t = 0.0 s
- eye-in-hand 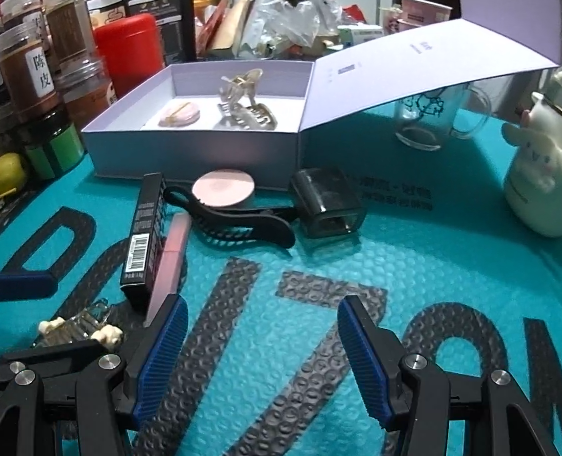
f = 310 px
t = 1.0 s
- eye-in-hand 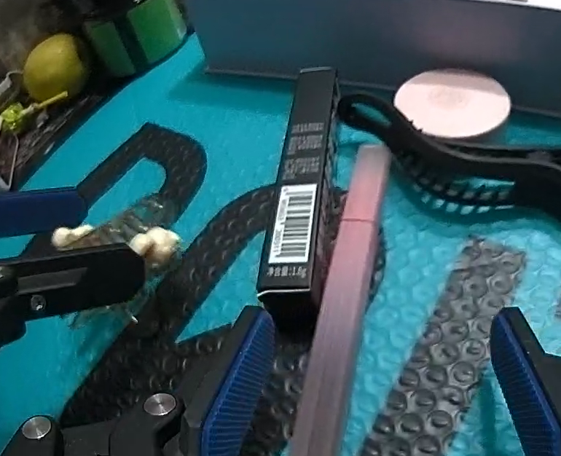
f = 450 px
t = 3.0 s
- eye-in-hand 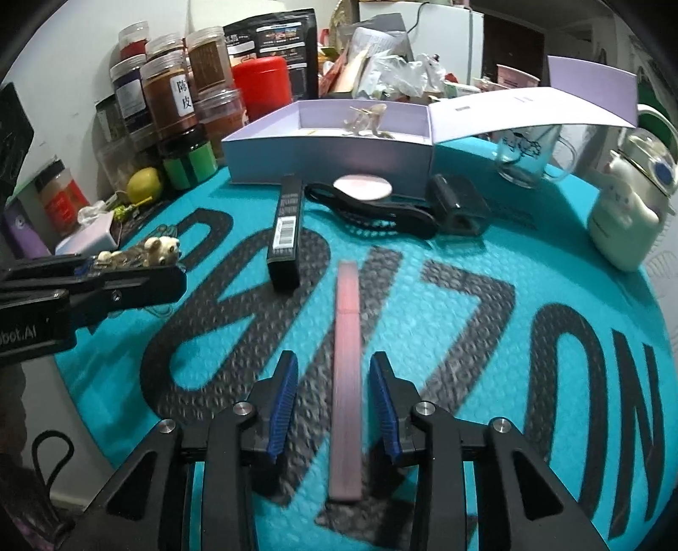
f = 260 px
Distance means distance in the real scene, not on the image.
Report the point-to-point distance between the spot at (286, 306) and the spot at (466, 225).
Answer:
14.8 cm.
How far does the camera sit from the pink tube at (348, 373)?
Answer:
12.0 cm.
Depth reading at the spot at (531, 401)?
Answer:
10.3 cm.
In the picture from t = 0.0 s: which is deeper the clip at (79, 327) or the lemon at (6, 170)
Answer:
The lemon.
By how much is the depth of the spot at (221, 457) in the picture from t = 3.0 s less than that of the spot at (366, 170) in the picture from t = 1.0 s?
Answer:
11.9 cm.
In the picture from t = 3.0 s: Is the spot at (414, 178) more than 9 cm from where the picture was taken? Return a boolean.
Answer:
True
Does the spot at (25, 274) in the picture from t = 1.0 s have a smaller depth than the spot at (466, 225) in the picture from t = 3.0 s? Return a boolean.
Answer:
True
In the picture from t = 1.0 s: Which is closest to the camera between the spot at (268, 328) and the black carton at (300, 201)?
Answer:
The spot at (268, 328).
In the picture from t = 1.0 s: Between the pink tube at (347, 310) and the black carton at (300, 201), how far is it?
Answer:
4.1 cm.
